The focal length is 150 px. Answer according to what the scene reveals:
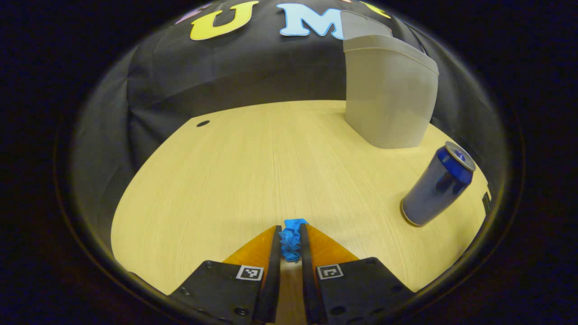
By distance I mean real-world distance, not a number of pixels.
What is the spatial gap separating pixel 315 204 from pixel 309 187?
3.3cm

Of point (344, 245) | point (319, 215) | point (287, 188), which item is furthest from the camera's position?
point (287, 188)

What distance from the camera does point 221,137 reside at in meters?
0.361

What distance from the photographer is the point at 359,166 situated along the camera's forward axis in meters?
0.235

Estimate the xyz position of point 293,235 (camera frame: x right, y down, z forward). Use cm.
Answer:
(0.6, 7.2, 12.1)

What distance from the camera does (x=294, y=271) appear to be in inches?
4.23

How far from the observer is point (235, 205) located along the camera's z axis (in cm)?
18.7

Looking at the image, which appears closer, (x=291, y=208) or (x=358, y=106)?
(x=291, y=208)

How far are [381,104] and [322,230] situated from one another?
278 mm

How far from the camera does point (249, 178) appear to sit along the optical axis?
0.747 feet

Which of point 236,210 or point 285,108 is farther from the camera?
point 285,108

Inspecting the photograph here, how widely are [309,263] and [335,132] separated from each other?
1.107 feet

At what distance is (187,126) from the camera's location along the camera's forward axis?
0.488 m

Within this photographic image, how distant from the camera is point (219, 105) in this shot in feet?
1.905

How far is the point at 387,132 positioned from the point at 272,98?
0.532 meters

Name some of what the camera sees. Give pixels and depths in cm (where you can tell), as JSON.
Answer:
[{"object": "blue pop can", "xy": [436, 183]}, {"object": "grey garbage bin", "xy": [389, 95], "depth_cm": 19.0}, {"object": "blue crumpled paper", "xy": [290, 241], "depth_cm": 11.4}, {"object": "wooden desktop", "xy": [253, 171], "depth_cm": 24.1}]

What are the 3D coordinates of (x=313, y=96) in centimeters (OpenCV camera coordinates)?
(12.3, -38.2, 60.4)

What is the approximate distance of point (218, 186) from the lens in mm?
217
